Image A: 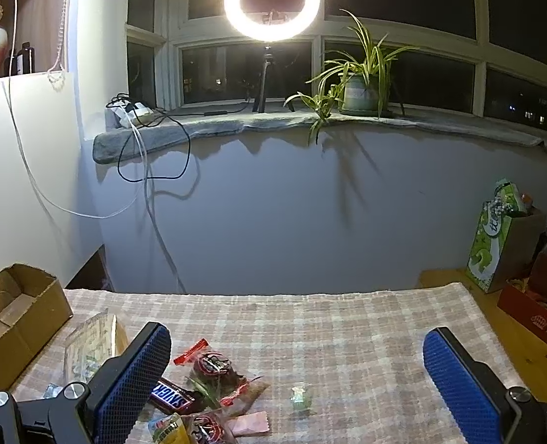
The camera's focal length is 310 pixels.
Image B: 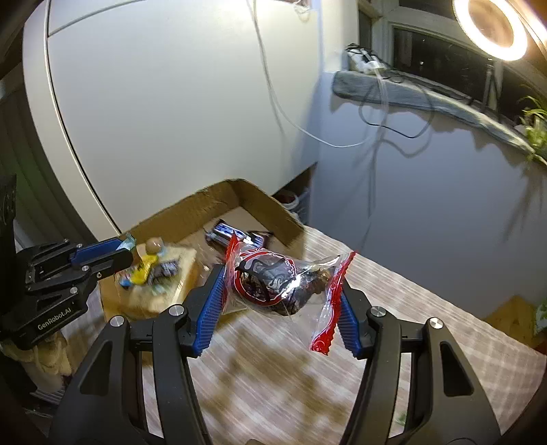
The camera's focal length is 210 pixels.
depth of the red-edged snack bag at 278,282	3.8 inches
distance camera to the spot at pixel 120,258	5.6 inches
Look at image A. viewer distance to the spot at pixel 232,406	9.6 inches
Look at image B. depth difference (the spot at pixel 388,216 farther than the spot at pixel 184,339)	22.5 inches
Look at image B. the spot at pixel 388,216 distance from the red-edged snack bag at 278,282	25.8 inches
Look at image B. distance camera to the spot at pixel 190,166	13.9 inches
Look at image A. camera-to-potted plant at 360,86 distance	25.3 inches
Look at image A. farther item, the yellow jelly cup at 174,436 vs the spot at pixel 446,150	the spot at pixel 446,150
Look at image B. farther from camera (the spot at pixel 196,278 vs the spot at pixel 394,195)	the spot at pixel 394,195
